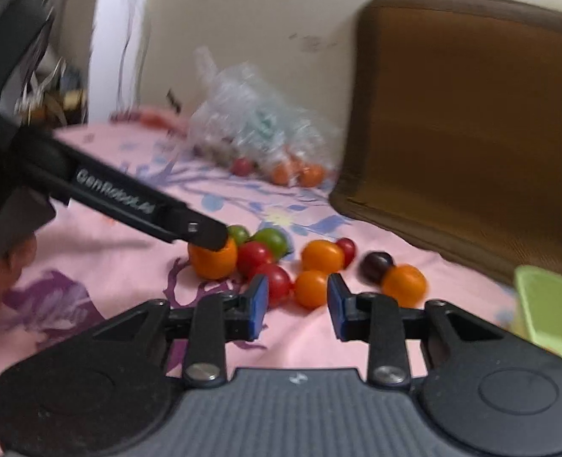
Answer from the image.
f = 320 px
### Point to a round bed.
not in frame

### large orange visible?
yes

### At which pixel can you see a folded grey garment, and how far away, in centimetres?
no folded grey garment visible

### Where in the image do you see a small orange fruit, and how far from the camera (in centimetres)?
(311, 289), 20.8 centimetres

